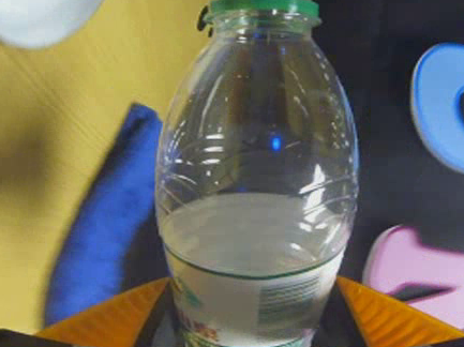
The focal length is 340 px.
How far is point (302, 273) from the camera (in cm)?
9.4
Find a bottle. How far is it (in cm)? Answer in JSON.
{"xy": [257, 157], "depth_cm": 8.6}
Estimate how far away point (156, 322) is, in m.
0.10
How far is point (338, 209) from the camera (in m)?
0.09
